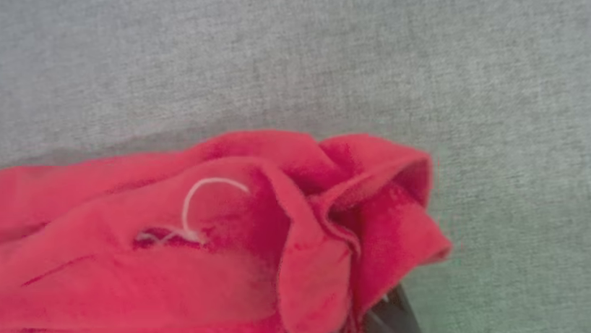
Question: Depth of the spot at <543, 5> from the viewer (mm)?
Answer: 110 mm

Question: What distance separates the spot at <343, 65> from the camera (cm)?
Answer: 12.5 cm

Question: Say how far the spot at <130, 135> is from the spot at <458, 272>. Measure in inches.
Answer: 5.1 in

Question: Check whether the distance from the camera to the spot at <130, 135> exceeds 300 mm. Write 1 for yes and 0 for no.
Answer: 0

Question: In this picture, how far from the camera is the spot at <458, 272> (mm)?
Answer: 110 mm

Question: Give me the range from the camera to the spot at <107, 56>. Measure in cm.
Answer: 15.1 cm

